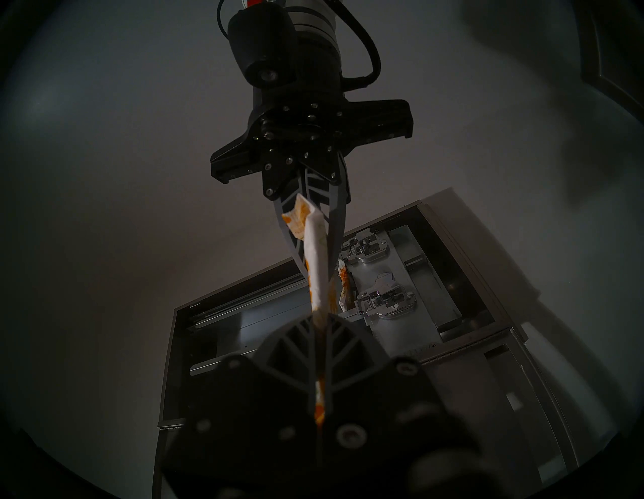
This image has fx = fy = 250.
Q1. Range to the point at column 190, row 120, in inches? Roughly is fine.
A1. 22 in

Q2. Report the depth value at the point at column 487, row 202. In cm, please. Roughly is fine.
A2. 49 cm

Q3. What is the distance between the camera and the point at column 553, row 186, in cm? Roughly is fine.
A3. 44 cm

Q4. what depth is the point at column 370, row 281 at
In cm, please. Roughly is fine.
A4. 45 cm

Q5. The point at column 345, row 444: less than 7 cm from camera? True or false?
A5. True

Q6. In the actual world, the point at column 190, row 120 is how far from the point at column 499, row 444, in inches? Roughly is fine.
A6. 33 in

